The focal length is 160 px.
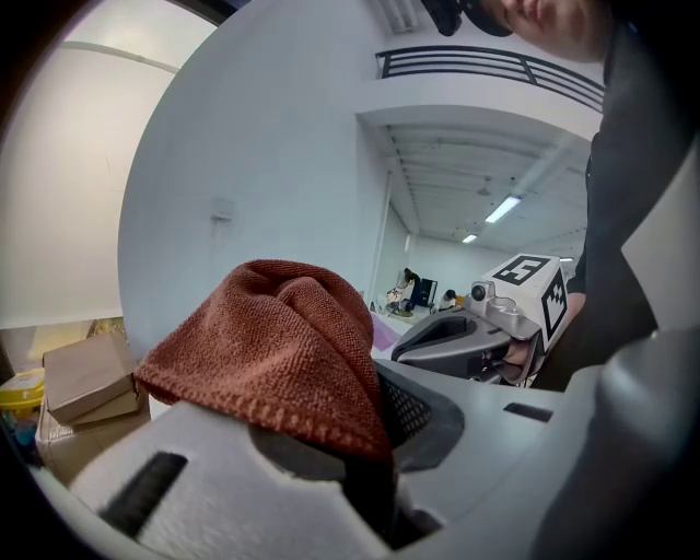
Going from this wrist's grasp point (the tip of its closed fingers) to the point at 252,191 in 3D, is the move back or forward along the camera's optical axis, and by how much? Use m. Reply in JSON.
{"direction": "forward", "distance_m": 0.488}

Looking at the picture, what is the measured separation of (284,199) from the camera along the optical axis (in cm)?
76.5

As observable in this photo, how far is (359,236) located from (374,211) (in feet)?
1.514

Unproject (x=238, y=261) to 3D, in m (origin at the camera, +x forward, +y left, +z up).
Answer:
(0.626, 0.470, 0.075)

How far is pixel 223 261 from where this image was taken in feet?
1.854

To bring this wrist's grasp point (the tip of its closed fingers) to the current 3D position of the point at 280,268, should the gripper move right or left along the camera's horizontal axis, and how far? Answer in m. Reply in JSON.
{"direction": "left", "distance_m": 0.053}

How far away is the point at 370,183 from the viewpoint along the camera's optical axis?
5.137ft

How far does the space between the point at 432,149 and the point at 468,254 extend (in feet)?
11.256

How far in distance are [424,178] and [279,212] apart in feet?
7.745

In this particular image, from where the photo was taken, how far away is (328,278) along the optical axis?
0.346 feet

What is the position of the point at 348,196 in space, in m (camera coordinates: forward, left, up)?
(1.269, 0.010, 0.683)

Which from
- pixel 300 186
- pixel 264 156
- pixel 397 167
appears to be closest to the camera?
pixel 264 156

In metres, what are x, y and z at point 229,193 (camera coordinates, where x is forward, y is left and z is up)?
(0.512, 0.464, 0.334)

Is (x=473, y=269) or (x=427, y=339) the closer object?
(x=427, y=339)

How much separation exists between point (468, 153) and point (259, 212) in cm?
215.4

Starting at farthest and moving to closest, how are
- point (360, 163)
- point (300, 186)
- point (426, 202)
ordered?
point (426, 202) > point (360, 163) > point (300, 186)

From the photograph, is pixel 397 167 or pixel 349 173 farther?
pixel 397 167

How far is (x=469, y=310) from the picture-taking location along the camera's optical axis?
0.156m

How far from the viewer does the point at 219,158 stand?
0.428 meters

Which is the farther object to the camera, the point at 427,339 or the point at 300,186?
the point at 300,186

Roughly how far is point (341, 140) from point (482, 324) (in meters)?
1.415

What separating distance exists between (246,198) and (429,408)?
0.806m

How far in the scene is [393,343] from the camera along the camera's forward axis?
68.1cm

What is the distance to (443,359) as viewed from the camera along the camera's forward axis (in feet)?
0.353

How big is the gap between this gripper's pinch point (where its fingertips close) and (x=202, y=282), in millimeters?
685

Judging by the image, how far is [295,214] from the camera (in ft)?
2.806

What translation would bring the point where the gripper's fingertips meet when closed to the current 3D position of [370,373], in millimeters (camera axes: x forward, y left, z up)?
(-33, -2, 6)
